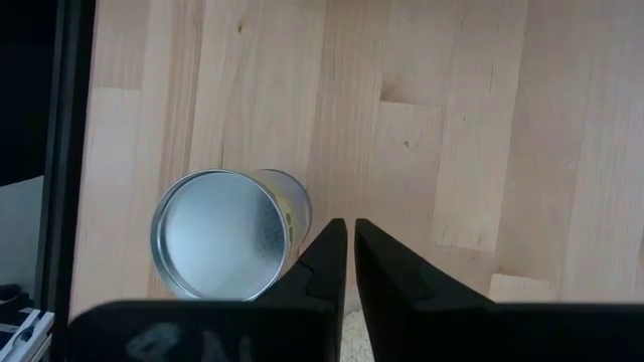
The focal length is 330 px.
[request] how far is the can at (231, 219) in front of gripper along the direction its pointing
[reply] approximately 0.041m
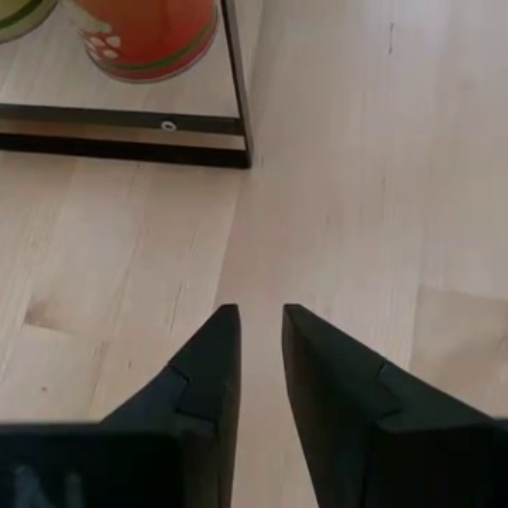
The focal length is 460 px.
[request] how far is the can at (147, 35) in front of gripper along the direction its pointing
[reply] approximately 0.112m
